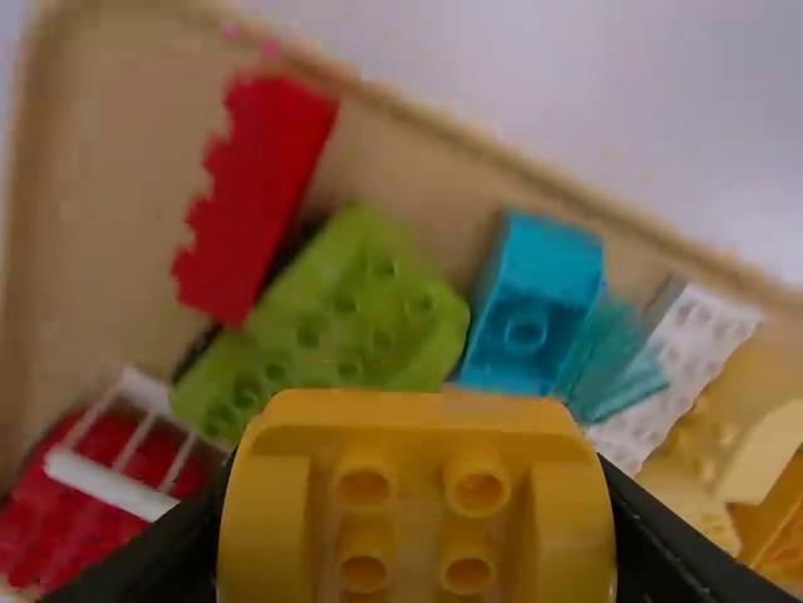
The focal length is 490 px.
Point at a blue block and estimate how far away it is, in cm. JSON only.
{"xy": [533, 303], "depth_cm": 14.4}
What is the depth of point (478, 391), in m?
0.16
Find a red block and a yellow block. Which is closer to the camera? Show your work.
Red block: at (257, 189), depth ≈ 11.7 cm
Yellow block: at (420, 483), depth ≈ 7.3 cm
Depths: 7.3 < 11.7
Closer: yellow block
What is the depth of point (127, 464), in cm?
15.6
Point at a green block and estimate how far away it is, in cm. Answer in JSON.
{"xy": [358, 303], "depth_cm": 14.3}
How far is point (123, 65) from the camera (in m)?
0.13
